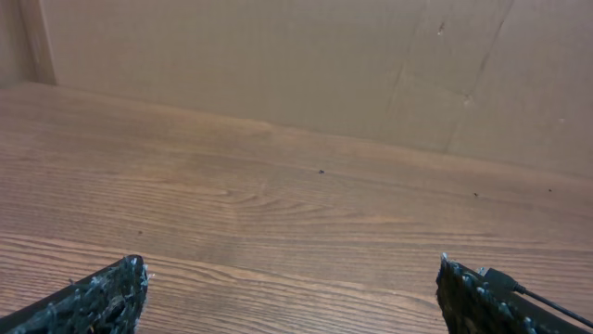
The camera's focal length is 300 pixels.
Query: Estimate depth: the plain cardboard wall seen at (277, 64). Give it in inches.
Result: 22.4 inches
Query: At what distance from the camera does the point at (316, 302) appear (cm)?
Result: 27.9 centimetres
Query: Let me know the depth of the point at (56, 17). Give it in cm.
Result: 54.8 centimetres
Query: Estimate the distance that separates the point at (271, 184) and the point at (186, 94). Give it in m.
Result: 0.306 metres
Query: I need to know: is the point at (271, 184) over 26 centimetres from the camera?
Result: yes
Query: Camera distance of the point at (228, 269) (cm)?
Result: 29.5 centimetres
